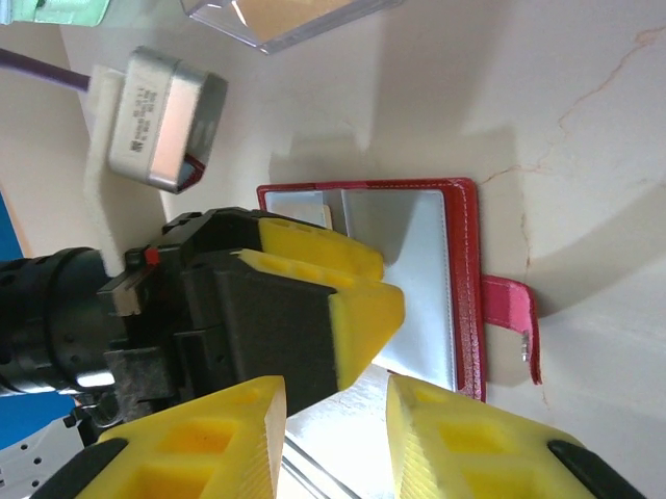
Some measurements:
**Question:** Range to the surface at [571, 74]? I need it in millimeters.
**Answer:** around 124 millimeters

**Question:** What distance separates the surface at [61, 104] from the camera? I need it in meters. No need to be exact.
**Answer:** around 0.63 meters

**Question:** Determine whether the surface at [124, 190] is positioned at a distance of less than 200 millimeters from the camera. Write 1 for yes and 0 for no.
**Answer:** 1

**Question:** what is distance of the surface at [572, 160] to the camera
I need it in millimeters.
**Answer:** around 130 millimeters

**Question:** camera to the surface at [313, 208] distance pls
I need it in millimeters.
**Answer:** around 229 millimeters

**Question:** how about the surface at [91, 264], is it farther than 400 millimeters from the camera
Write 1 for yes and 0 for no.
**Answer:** 0

